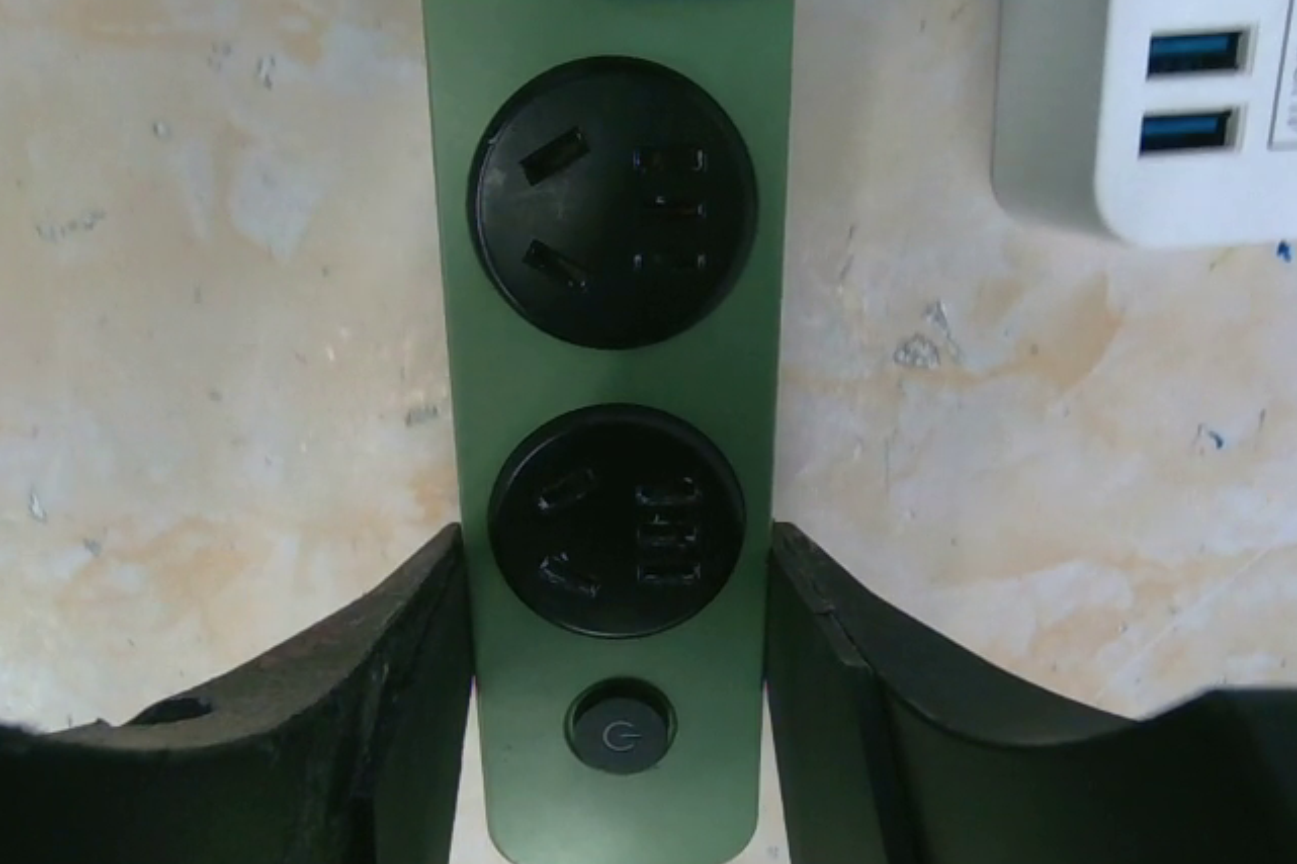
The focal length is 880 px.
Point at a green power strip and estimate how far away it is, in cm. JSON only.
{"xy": [583, 818], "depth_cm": 14.2}
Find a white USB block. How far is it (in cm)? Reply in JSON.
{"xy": [1239, 63], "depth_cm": 10.9}
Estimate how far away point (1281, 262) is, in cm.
14.8
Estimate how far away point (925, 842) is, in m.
0.063
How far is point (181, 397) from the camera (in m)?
0.148
